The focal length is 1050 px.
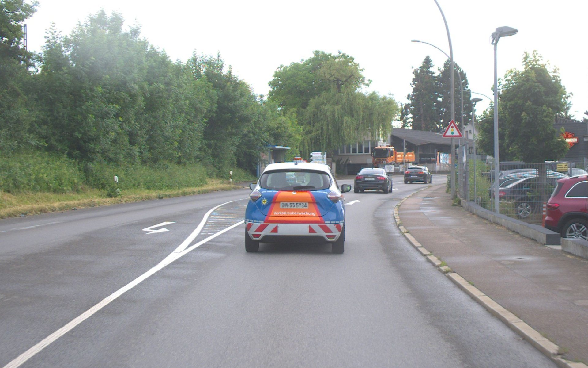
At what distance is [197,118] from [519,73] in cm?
3261

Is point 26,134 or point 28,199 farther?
point 26,134

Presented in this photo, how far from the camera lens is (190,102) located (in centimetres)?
5840

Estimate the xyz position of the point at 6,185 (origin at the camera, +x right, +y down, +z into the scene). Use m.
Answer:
(-9.01, 0.16, 33.11)

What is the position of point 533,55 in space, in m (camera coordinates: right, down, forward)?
(8.13, -4.14, 35.28)

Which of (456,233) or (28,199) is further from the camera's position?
(28,199)

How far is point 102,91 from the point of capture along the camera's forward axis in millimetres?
43197

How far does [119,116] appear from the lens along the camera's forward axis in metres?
44.4

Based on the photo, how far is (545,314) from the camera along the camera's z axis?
10316 millimetres

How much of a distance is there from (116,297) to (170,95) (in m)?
43.7

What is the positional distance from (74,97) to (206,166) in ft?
78.3

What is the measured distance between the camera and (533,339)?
899 cm

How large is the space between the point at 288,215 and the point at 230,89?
58307 millimetres

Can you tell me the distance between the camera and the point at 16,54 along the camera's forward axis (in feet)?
126

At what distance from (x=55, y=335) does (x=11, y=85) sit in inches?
1206

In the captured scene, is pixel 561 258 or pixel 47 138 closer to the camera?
pixel 561 258

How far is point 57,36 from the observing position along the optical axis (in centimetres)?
4360

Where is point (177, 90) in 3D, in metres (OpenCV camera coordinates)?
(-6.11, -4.73, 55.98)

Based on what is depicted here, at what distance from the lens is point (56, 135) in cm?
4280

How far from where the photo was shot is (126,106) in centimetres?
4384

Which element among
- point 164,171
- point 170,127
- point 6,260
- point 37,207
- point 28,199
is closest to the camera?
point 6,260

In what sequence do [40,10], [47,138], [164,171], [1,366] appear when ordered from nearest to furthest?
1. [1,366]
2. [40,10]
3. [47,138]
4. [164,171]

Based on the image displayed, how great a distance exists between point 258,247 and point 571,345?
8934 millimetres
